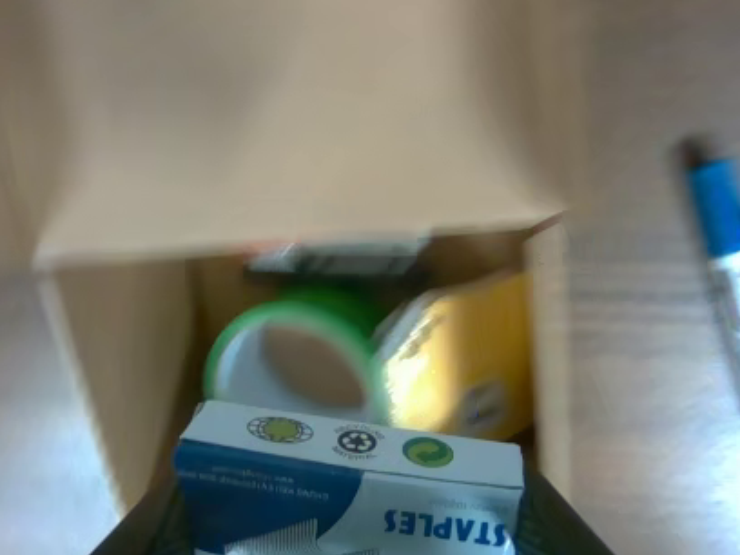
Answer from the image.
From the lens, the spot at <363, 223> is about 0.19 m away.
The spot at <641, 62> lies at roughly 0.24 m from the camera.
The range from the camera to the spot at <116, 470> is 0.26 m.
